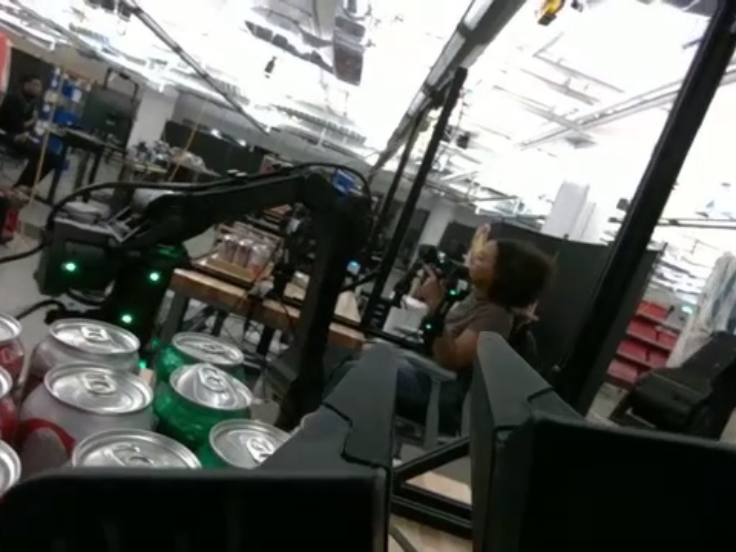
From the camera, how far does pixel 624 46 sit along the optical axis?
380.8 centimetres

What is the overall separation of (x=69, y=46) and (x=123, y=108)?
78.1 centimetres

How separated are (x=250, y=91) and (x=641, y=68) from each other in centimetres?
361.6

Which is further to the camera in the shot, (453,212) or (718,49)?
(453,212)

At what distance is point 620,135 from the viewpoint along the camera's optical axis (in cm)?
474.8

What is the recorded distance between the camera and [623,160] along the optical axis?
476.6 centimetres

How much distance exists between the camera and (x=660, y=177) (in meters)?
0.729

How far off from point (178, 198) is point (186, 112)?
5373mm

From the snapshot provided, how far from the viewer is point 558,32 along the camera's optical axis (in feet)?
13.183

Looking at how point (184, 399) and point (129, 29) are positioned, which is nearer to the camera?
point (184, 399)

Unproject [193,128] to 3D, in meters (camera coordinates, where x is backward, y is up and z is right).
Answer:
(-5.274, 1.590, -1.874)

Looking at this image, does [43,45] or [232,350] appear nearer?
[232,350]

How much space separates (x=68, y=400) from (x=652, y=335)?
5646 mm

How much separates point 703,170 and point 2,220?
5968mm

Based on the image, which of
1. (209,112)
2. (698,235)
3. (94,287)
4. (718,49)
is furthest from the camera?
(209,112)

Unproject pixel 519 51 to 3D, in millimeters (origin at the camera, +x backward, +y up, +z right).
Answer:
(-4461, 1995, 1336)

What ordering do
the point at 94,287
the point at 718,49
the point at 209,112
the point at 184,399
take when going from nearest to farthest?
1. the point at 184,399
2. the point at 94,287
3. the point at 718,49
4. the point at 209,112

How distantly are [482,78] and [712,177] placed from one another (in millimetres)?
2236

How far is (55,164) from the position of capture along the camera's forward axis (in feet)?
16.296

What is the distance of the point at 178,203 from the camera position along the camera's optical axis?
0.533m

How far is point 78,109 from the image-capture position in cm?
505.3

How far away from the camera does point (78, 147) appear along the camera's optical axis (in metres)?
5.106

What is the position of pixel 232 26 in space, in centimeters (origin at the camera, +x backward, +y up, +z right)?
(-500.9, 253.9, -138.7)
